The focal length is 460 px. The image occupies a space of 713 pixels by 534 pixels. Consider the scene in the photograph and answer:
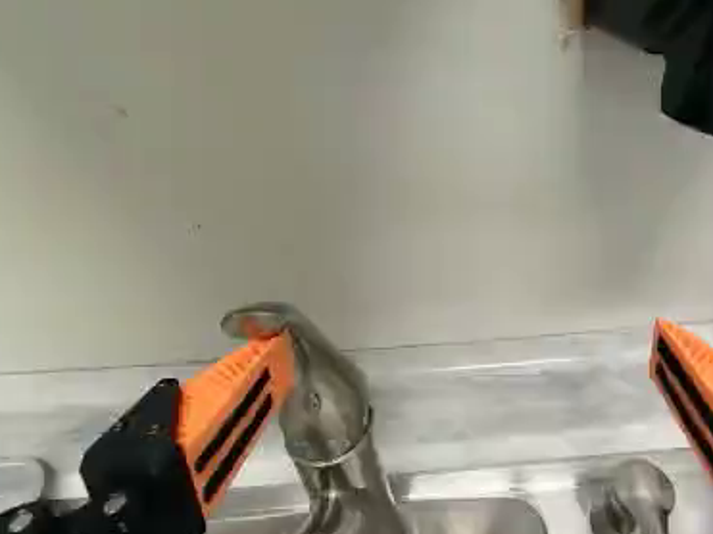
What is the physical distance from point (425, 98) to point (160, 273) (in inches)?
8.52

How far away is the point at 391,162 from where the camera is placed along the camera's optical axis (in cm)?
27.5

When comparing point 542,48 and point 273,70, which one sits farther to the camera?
point 273,70

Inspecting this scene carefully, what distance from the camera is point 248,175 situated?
0.958ft

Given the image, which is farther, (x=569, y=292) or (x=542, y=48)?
(x=569, y=292)

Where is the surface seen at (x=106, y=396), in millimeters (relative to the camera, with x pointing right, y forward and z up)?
(-182, 407, -96)

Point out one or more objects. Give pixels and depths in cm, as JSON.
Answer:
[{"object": "small spout", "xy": [639, 517], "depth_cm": 27.5}, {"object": "faucet", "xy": [329, 423], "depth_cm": 24.5}]

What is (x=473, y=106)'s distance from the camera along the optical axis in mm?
245

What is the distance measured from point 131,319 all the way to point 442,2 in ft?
1.008

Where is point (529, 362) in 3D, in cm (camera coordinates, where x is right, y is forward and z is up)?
(13.7, 35.2, -7.7)

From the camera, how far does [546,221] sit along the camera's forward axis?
0.949 feet

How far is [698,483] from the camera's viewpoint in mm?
335

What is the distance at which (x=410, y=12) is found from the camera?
0.719 feet

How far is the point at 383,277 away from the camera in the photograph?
1.096ft

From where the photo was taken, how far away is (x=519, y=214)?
288 millimetres

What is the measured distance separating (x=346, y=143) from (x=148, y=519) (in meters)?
0.201

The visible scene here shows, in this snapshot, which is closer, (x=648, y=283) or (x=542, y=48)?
(x=542, y=48)
